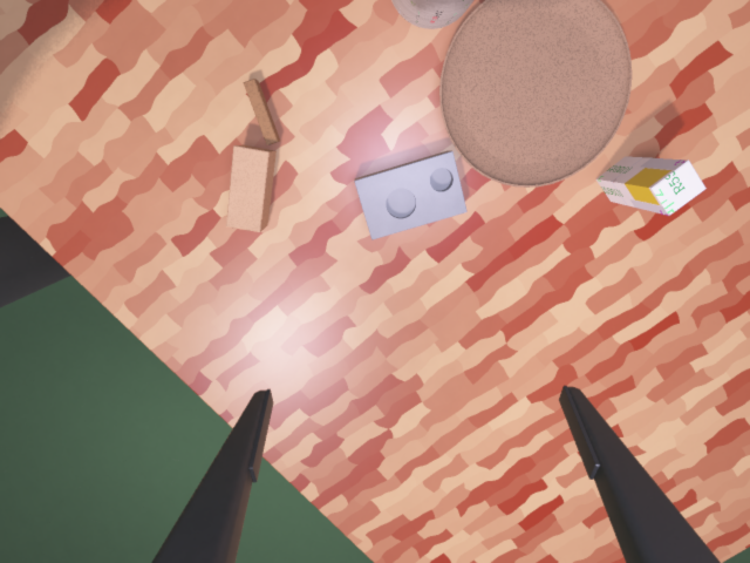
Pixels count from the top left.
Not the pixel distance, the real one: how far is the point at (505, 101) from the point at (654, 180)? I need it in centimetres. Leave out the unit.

13.9

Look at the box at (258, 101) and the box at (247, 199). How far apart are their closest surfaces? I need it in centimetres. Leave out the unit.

0.4

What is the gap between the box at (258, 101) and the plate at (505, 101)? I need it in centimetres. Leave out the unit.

14.3

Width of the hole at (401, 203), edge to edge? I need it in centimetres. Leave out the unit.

2.7

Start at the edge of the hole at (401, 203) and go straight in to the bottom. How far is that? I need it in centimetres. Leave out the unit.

0.8

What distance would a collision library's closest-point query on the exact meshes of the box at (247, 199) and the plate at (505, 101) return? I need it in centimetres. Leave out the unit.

14.9

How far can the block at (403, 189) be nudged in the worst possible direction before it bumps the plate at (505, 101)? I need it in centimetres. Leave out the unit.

0.5

